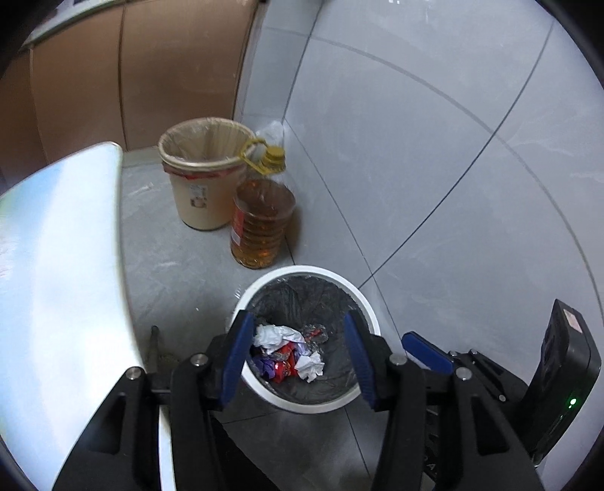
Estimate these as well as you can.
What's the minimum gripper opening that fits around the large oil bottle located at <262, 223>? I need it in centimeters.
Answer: Approximately 14.0 centimeters.
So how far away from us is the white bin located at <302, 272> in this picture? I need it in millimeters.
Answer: It's roughly 399 millimeters from the lens.
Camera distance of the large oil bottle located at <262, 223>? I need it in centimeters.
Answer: Somewhere near 53.0 centimeters.
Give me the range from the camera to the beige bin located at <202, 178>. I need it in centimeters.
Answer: Around 50.1 centimeters.
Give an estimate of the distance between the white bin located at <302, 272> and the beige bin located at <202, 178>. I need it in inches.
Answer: Around 13.2 inches.
